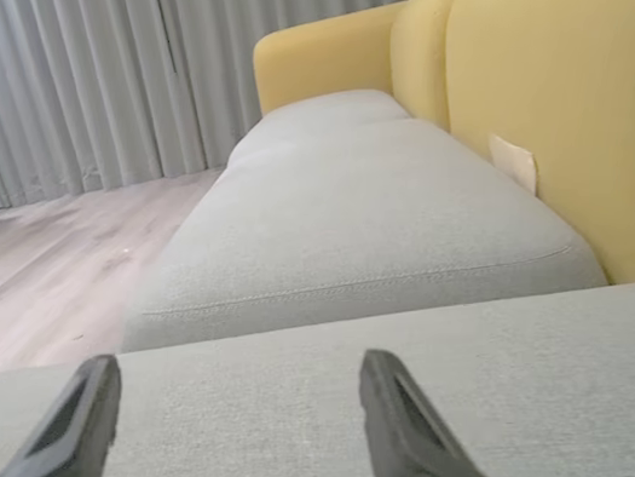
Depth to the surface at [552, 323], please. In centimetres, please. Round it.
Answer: 42 centimetres.
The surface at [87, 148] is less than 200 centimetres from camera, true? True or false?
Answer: False.
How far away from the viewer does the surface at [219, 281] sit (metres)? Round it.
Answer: 0.70 metres.
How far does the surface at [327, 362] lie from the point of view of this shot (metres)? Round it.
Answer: 0.39 metres.
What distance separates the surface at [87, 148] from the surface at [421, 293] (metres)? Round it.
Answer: 3.68 metres.
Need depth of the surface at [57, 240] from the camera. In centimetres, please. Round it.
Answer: 272 centimetres.
